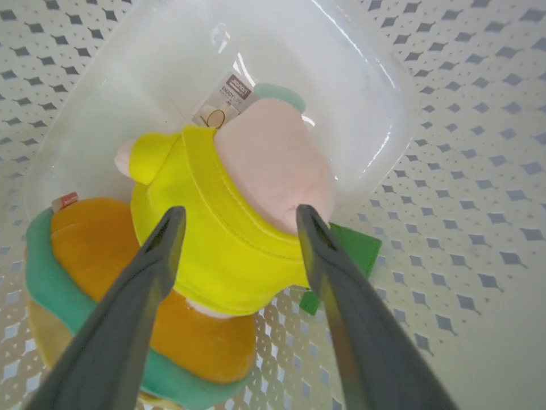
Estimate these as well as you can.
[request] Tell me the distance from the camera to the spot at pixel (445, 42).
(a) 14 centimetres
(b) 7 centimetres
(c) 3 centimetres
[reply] (a)
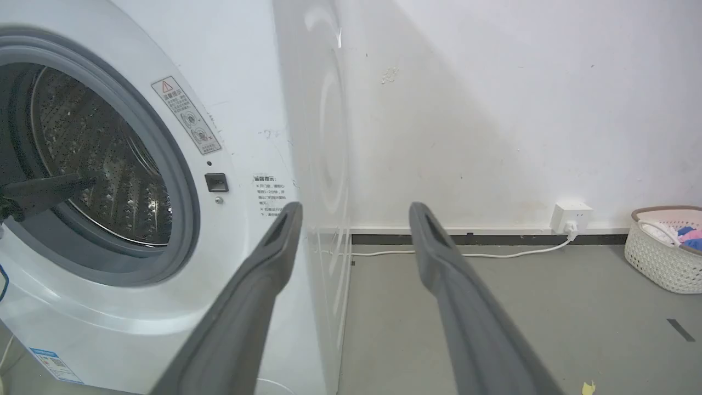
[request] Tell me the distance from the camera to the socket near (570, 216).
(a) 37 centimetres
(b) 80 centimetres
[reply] (b)
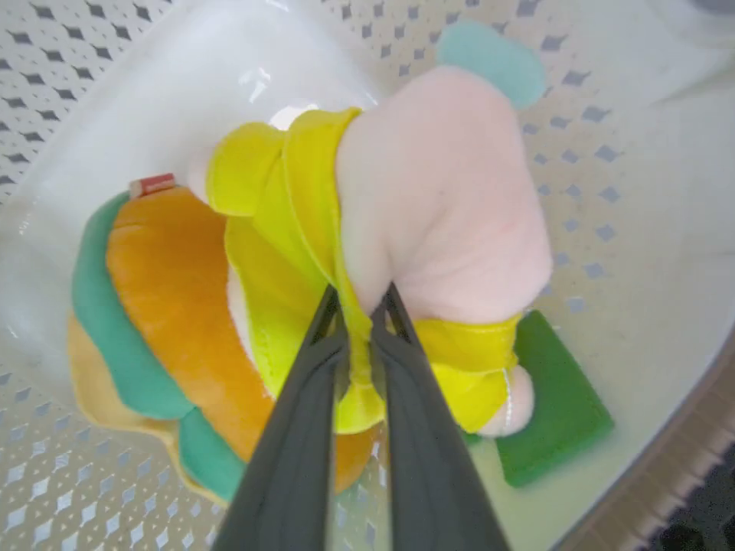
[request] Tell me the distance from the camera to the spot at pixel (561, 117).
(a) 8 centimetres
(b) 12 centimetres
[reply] (b)
